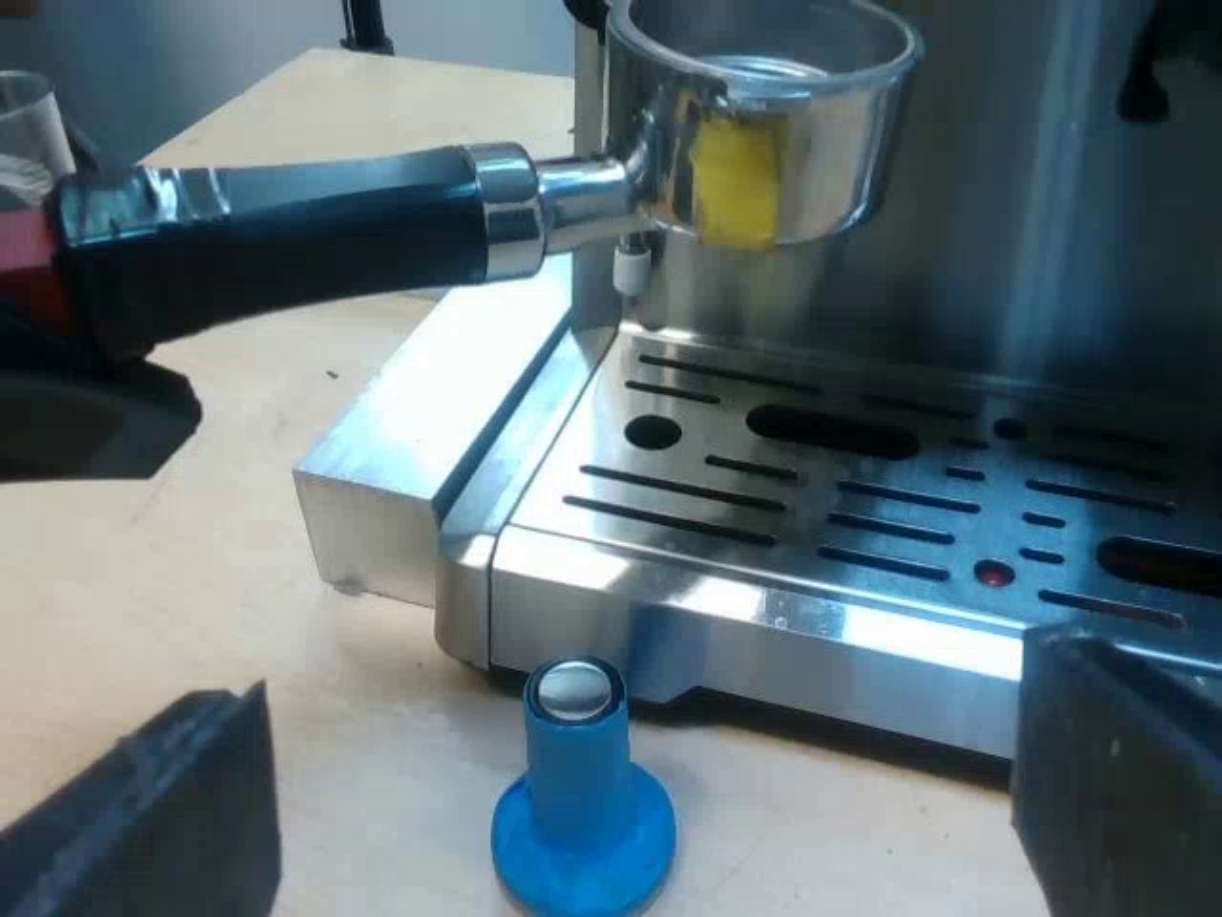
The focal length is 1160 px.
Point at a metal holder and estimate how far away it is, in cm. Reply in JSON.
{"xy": [764, 113], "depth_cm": 20.5}
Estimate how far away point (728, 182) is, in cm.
21.4
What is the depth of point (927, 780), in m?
0.343
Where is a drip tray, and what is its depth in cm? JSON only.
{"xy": [802, 497], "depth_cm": 35.5}
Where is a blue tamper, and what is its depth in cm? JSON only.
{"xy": [579, 793], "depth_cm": 29.1}
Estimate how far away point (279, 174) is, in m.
0.207
